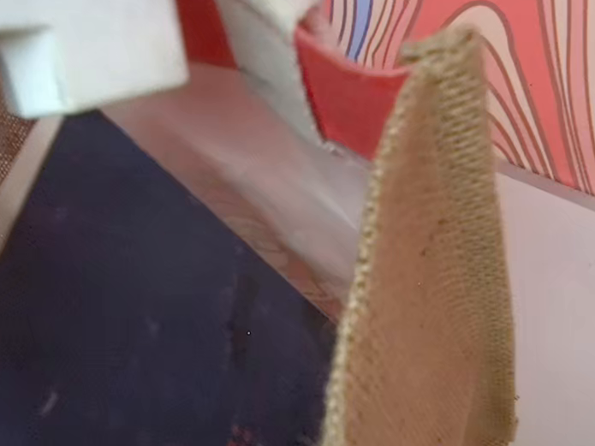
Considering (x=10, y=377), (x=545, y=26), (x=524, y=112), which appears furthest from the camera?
(x=524, y=112)

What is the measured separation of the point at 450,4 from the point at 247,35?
0.40 metres

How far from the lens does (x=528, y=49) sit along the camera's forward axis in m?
0.47

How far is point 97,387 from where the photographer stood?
16.7 centimetres

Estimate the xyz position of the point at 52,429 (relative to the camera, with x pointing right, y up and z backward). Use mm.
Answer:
(-67, -53, -154)

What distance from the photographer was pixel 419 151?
107mm

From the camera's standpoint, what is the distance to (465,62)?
0.354 ft

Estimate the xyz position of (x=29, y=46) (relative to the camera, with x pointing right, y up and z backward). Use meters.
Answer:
(-0.048, 0.029, -0.106)

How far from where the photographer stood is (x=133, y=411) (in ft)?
0.57

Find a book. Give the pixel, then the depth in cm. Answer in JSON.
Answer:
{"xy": [112, 390], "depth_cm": 17.1}

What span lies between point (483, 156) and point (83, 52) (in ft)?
0.26

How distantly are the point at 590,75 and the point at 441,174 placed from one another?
406 millimetres

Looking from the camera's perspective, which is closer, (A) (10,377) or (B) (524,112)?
(A) (10,377)

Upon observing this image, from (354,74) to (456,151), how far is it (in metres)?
0.03

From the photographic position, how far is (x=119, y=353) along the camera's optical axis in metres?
0.18

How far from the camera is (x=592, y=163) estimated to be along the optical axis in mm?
491

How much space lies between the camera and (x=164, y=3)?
0.12 meters
